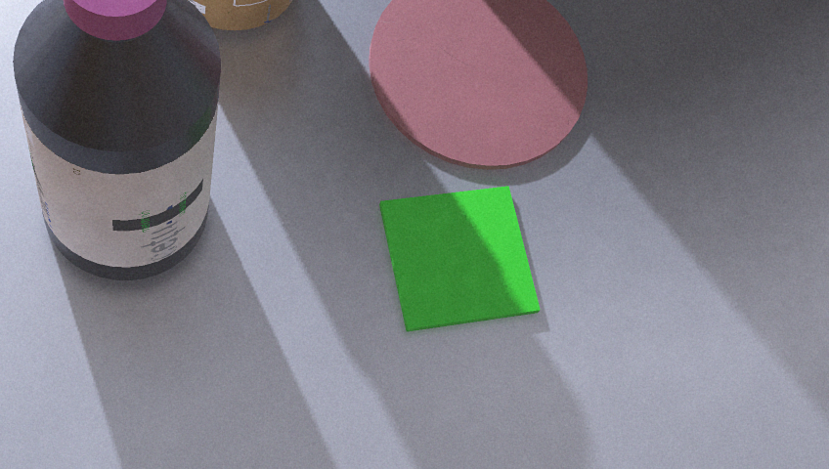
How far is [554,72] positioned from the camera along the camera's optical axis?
571 millimetres

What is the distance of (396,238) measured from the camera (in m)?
0.53

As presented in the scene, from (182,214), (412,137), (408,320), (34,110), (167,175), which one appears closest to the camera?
(34,110)

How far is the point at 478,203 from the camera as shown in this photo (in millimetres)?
539

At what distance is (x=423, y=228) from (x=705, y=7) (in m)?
0.19

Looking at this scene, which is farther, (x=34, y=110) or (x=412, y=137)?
(x=412, y=137)

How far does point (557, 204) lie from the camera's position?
55.0cm

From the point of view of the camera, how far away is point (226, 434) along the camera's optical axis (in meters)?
0.49

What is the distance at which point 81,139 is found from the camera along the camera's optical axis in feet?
1.29

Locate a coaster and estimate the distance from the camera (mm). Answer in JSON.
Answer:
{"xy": [479, 78], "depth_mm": 563}

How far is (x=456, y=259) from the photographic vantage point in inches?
20.76

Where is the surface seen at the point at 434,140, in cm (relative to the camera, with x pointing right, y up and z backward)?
(0.9, 4.1, -54.7)

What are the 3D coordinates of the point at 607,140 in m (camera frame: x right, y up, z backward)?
(0.086, 0.042, -0.568)

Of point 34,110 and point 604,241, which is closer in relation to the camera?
point 34,110

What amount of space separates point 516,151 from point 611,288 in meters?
0.07

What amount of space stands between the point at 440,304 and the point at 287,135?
0.10 m

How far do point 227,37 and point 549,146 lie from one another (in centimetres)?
14.8

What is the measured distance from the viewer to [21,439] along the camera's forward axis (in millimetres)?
471
